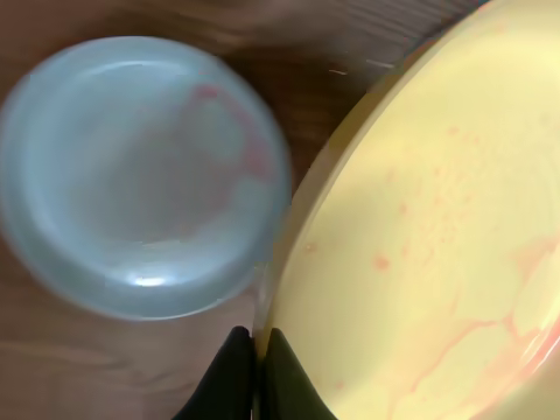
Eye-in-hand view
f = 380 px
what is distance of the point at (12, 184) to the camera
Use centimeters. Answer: 23.4 centimeters
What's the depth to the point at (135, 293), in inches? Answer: 10.7 inches
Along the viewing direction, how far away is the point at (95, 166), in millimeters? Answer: 240 millimeters
